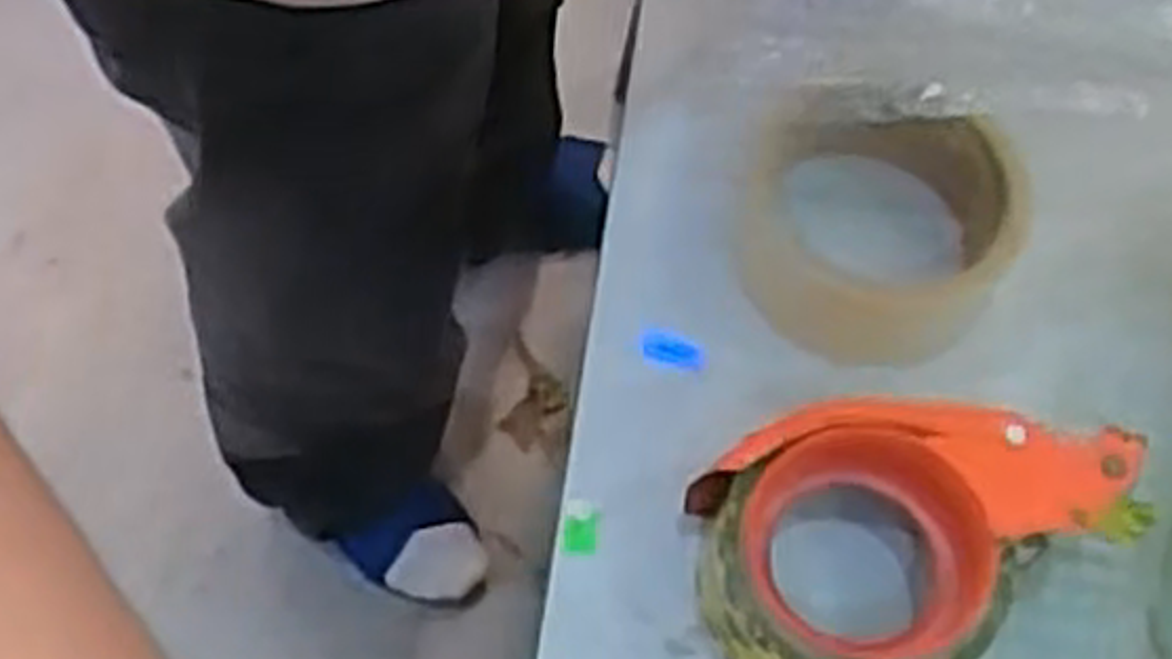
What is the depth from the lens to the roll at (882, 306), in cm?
59.7
